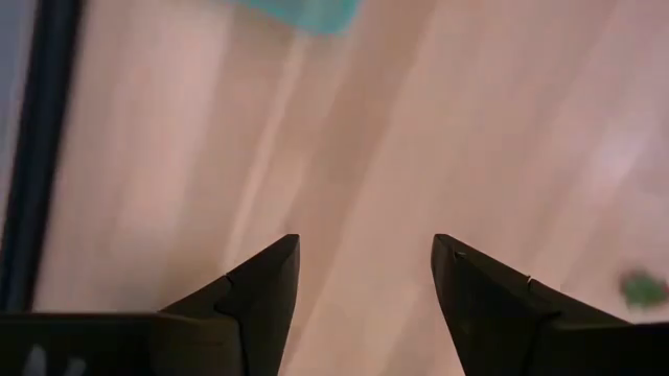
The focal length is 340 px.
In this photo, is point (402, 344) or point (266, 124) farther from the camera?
point (402, 344)

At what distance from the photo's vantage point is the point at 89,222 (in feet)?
0.93

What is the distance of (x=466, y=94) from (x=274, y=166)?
174mm

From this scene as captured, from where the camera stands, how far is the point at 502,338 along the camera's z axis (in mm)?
70

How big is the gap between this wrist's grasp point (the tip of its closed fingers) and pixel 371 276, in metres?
0.22

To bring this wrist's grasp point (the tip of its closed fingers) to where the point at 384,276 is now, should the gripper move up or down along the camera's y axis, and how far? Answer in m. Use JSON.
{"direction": "down", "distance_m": 0.061}

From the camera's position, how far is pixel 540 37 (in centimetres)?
27.8

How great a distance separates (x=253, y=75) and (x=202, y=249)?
156 mm

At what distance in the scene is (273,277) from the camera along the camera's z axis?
0.07 meters

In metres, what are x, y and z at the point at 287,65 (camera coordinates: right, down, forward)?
(-0.039, -0.100, 0.267)

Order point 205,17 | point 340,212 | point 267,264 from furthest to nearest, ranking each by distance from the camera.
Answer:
point 340,212, point 205,17, point 267,264

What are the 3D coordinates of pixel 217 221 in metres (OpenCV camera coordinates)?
(-0.104, 0.026, 0.294)

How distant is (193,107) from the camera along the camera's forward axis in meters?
0.27

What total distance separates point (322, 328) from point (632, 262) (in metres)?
0.32

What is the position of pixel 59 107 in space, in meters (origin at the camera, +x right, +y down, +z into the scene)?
(-0.212, -0.065, 0.255)

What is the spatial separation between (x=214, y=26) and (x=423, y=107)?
0.580 ft

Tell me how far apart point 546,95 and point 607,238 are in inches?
6.39

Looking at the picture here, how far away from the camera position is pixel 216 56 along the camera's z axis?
0.26 meters

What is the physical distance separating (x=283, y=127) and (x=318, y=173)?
4.8cm

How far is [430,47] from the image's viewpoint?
0.27m

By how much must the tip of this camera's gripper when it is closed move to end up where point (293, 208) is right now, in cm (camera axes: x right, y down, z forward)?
(-4.9, -0.5, 18.8)

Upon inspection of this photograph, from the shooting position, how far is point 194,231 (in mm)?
294

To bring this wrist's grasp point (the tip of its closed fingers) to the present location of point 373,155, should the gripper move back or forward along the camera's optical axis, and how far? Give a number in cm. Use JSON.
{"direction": "forward", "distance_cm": 18.2}

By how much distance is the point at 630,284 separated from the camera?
345 mm

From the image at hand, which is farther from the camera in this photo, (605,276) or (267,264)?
(605,276)

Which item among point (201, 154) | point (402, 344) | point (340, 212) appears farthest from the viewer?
point (402, 344)
